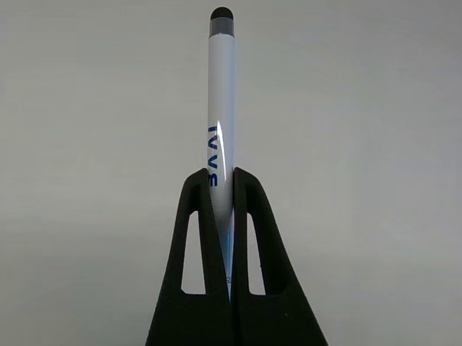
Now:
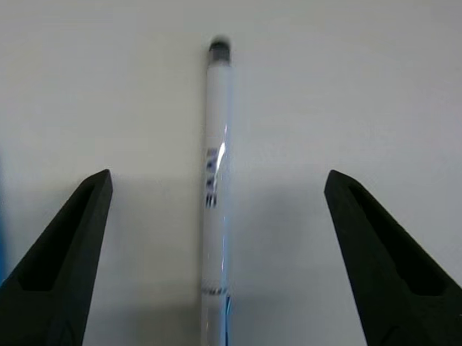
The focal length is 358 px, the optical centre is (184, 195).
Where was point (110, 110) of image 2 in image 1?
out of view
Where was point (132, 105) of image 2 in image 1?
out of view
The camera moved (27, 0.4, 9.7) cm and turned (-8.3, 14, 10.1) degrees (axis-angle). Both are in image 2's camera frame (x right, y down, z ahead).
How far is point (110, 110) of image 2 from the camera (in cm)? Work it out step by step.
In image 1: out of view, so can't triangulate
Estimated depth ≈ 15.5 cm
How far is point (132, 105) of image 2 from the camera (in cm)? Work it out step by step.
In image 1: out of view, so can't triangulate
Estimated depth ≈ 15.6 cm
